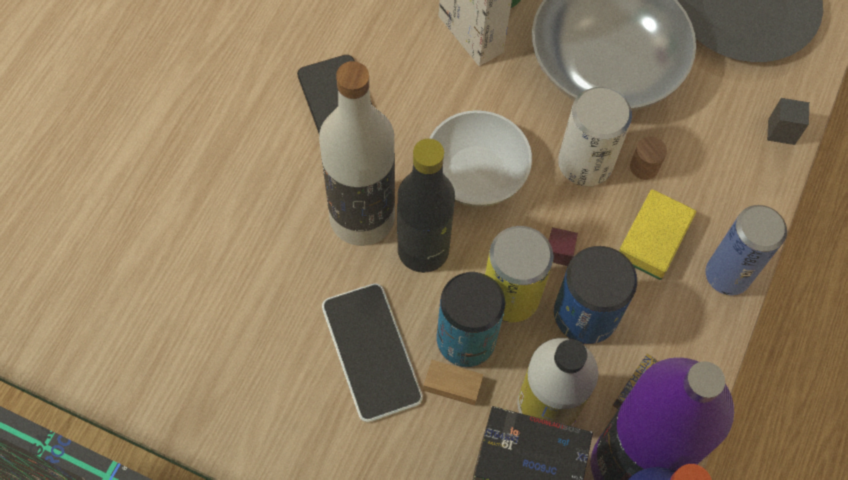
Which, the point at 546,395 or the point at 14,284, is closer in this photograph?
the point at 546,395

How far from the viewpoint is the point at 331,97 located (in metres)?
1.344

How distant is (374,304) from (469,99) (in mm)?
293

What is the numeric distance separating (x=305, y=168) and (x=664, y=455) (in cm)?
56.4

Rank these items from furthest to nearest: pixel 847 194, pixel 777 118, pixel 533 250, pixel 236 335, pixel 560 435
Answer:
pixel 847 194
pixel 777 118
pixel 236 335
pixel 533 250
pixel 560 435

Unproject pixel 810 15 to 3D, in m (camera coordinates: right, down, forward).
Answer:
(0.488, -0.284, 1.403)

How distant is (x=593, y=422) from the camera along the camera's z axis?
3.923 ft

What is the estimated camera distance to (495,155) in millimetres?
1321

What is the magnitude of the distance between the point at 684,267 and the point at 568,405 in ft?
0.911

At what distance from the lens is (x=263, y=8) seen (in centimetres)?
140.5

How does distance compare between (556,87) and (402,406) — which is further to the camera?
(556,87)

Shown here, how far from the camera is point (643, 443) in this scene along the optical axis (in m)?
0.971

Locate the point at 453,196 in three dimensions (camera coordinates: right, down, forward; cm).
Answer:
(3.0, -4.5, 114.3)

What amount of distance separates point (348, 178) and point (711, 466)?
1228 millimetres

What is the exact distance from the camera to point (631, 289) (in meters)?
1.141

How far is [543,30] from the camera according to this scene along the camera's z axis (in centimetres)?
136.6

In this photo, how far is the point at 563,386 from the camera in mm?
1067

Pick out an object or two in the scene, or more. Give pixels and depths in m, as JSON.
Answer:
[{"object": "can", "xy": [746, 249], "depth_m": 1.149}]
